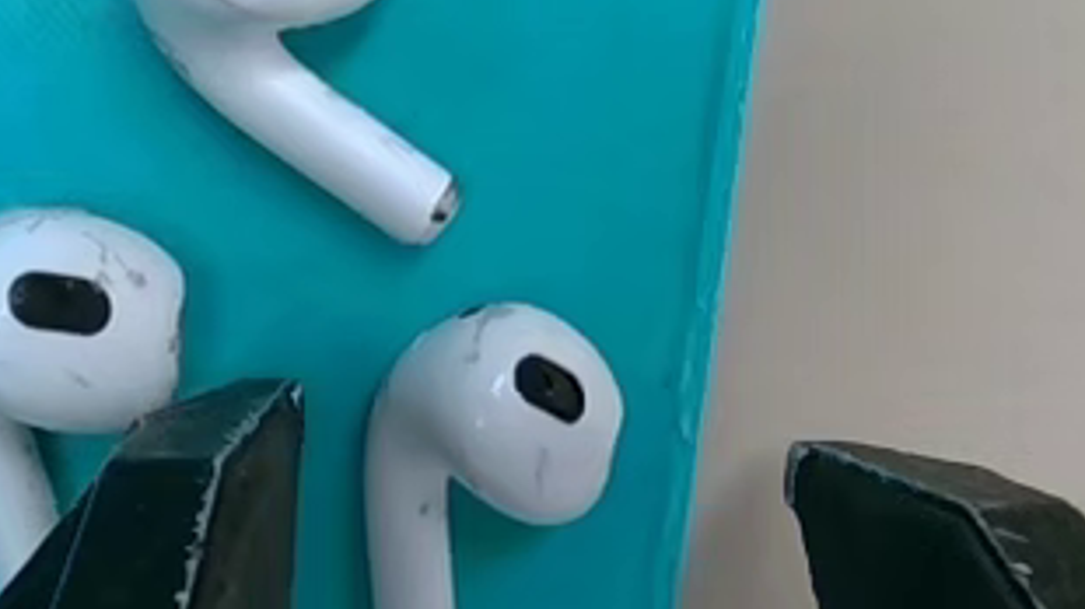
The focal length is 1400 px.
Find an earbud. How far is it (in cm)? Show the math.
Position in the image: (498, 400)
Edges: (372, 579), (579, 333)
Size in pixels = √((579 - 372)² + (579 - 333)²) = 322 px
Actual size ≈ 2.4 cm
Depth = focal length × actual size / size in pixels = 1400 × 2.4 / 322 = 10.4 cm
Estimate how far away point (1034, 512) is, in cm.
8.0
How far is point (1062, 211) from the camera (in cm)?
11.2
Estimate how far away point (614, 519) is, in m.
0.11
